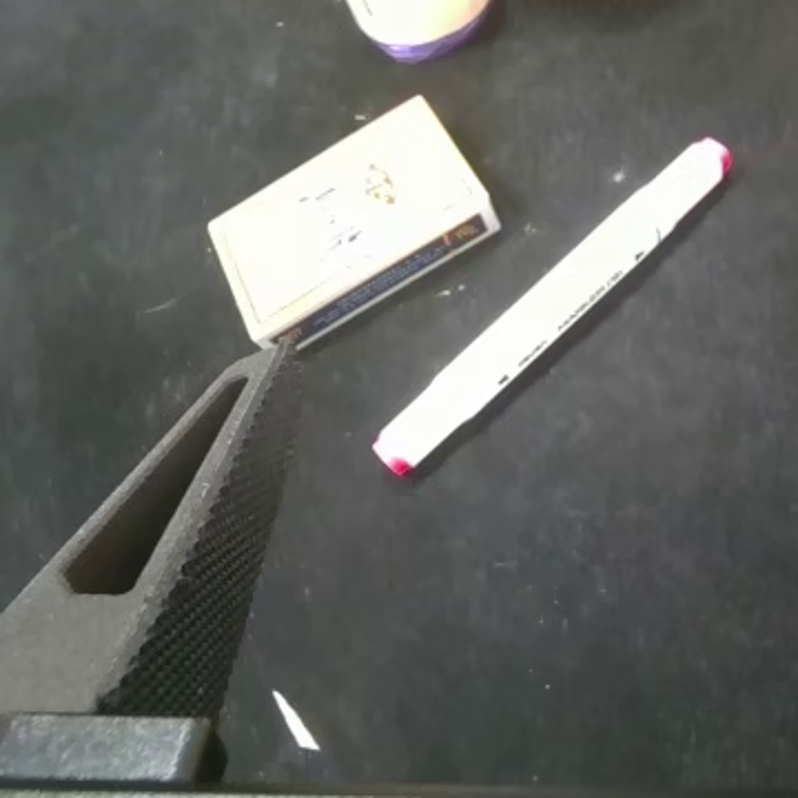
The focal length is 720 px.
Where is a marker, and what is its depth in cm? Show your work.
Pixel: (615, 247)
Edges: (384, 462), (723, 147)
Span in pixels = √((723 − 384)² + (462 − 147)²) = 463 px
Real span ≈ 15.0 cm
Distance from the camera = focal length × real span / span in pixels = 720 × 15.0 / 463 = 23.3 cm
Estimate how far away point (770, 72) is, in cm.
25.5
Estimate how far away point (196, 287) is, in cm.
28.6
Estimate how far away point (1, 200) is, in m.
0.34
